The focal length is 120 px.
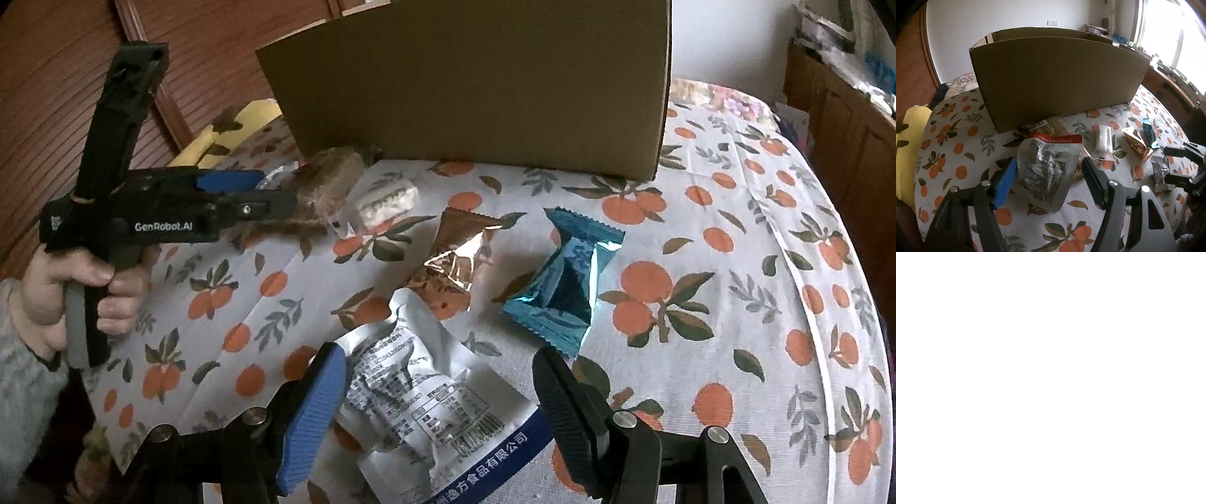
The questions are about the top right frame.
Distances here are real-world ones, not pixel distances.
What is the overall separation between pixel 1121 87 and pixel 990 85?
0.21 m

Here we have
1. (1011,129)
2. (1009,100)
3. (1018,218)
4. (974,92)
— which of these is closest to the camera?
(1018,218)

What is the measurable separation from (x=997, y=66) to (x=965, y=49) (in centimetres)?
188.6

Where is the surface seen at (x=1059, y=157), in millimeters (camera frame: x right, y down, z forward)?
(8, 26, 106)

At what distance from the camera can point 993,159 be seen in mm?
136

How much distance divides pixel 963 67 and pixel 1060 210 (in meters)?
2.06

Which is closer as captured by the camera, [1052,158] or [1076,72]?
[1052,158]

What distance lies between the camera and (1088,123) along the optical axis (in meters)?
0.18

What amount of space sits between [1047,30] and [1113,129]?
299 millimetres

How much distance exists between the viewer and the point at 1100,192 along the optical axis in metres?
0.07

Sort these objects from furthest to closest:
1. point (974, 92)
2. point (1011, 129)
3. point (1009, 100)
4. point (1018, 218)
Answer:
point (974, 92) > point (1011, 129) > point (1009, 100) > point (1018, 218)

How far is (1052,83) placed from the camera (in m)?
0.13

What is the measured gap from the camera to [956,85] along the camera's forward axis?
2.199 feet

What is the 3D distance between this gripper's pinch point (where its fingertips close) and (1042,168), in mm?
28

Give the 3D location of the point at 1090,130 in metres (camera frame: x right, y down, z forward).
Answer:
(0.061, 0.003, 0.176)

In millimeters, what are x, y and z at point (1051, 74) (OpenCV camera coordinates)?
(1, -58, 119)

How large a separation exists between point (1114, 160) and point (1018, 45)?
6.92 inches

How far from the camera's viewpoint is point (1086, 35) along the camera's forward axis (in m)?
0.28

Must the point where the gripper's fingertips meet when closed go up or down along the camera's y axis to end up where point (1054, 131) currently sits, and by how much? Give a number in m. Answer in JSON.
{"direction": "up", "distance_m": 0.031}

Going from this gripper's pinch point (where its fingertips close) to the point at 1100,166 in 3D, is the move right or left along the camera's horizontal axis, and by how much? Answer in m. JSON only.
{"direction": "right", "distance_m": 0.065}

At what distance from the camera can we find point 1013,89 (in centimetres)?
11.6

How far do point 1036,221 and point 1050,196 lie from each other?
34 mm

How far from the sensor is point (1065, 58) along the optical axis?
10.8 cm

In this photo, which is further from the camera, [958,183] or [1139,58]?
[1139,58]

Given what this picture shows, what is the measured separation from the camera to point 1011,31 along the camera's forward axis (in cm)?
21.5

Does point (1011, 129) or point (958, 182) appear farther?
point (1011, 129)

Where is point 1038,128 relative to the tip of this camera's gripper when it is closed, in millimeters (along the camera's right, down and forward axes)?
(-14, -35, 16)
